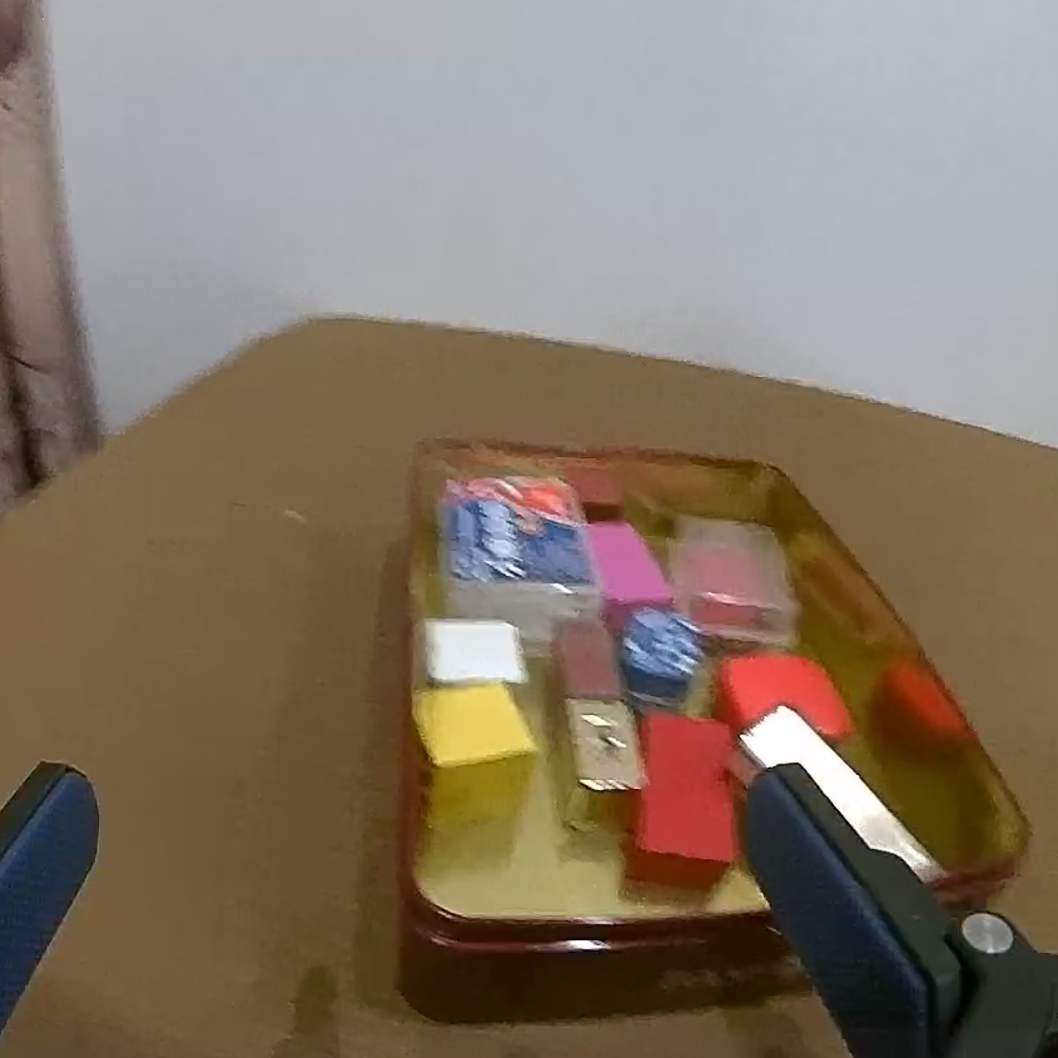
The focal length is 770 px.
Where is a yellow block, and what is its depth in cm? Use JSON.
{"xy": [471, 726], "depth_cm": 22.0}
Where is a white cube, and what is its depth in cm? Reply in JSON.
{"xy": [463, 654], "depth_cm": 24.9}
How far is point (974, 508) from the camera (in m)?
0.43
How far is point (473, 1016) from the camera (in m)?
0.17
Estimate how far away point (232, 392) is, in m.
0.53
